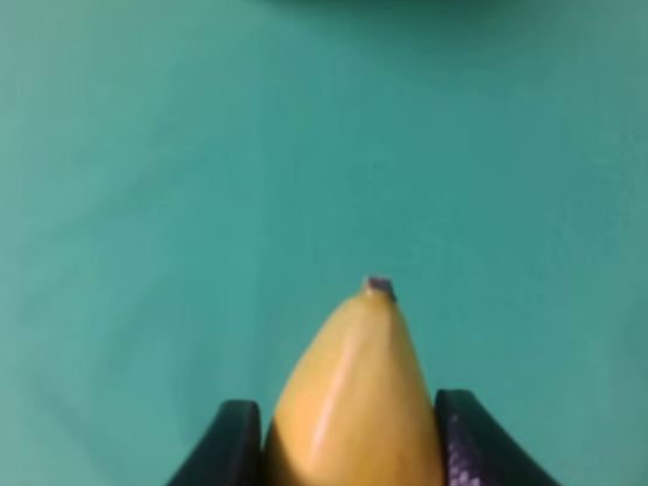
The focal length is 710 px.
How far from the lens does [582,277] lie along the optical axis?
0.774 feet

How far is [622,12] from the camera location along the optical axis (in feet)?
0.761

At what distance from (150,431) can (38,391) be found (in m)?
0.062

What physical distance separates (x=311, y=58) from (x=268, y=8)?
27 millimetres

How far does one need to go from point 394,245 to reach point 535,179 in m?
0.053

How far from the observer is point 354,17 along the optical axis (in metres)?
0.265

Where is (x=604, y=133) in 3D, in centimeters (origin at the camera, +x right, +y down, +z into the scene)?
(9.1, -3.5, 23.4)

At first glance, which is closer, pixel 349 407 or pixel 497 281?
pixel 349 407

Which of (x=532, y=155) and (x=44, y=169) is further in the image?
(x=44, y=169)

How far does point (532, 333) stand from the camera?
242 millimetres

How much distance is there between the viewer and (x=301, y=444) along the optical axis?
0.102m

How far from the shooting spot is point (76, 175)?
0.313 meters

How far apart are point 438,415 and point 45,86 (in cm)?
26.8

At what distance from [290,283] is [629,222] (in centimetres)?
12.1

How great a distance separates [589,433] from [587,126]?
0.329 feet

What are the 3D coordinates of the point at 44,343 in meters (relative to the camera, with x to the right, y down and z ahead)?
(-0.126, 0.045, 0.321)

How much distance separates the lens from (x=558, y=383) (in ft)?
0.784

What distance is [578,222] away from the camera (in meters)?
0.236

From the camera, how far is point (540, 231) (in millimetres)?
241

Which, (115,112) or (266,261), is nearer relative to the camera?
(266,261)

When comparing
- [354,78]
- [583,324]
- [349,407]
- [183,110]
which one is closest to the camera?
[349,407]

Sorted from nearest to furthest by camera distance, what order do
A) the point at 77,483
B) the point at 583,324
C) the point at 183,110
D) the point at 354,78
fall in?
the point at 583,324
the point at 354,78
the point at 183,110
the point at 77,483

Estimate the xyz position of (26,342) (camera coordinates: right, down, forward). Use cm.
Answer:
(-13.5, 4.5, 32.5)
